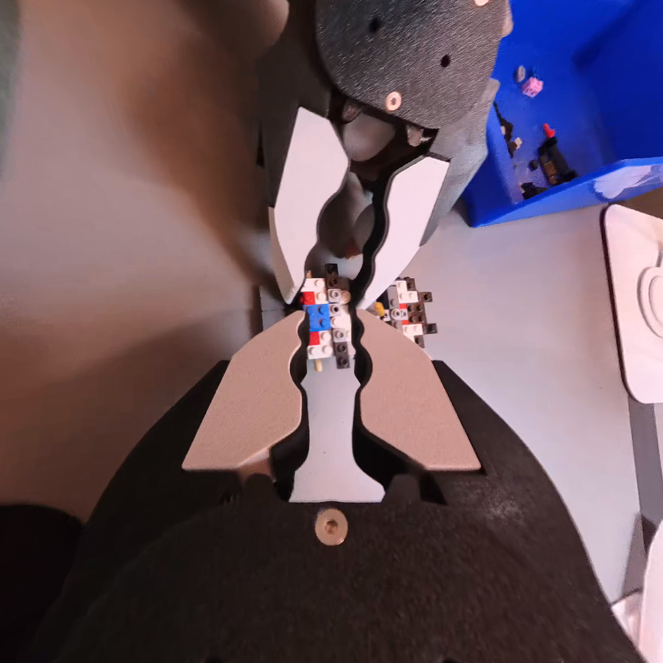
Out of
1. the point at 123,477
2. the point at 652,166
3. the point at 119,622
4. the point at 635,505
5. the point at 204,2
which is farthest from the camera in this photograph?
the point at 635,505

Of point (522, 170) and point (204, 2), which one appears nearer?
point (204, 2)

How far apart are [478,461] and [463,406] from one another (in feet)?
0.055

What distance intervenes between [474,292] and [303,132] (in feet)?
0.620

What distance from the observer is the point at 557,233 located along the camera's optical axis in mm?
287

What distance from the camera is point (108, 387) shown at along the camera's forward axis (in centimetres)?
14.4

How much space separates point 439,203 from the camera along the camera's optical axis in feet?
0.459

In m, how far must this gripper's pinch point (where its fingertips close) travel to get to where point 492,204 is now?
0.159

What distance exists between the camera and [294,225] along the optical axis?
0.135 meters

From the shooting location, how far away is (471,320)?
0.234 metres

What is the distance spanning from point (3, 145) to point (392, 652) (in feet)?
0.805

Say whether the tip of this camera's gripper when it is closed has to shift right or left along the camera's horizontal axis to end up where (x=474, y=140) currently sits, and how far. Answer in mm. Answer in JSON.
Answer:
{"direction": "right", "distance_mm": 66}

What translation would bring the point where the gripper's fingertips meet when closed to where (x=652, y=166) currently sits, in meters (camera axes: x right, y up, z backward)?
(0.193, 0.091, -0.023)

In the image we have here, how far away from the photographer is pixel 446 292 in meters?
0.228

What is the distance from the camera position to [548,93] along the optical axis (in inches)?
12.14

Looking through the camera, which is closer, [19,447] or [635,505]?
[19,447]

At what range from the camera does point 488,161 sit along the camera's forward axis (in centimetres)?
19.9

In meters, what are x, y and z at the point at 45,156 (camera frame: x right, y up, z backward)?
(-0.151, 0.093, -0.147)

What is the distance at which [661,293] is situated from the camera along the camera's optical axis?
1.055ft

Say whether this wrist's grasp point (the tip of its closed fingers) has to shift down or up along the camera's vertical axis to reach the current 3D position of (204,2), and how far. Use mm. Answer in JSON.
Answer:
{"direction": "up", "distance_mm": 214}

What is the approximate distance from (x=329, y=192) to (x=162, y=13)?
18.1 centimetres

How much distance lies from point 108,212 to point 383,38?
15.7cm

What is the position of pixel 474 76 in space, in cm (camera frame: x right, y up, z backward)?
(5.7, 10.2, -11.2)

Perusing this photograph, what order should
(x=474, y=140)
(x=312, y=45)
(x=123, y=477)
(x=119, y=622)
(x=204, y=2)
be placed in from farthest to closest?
(x=204, y=2) > (x=474, y=140) > (x=312, y=45) > (x=123, y=477) > (x=119, y=622)

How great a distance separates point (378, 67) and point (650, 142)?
412 mm

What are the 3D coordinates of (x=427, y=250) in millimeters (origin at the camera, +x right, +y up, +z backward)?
(78, 66, -227)

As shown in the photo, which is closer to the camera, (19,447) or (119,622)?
(119,622)
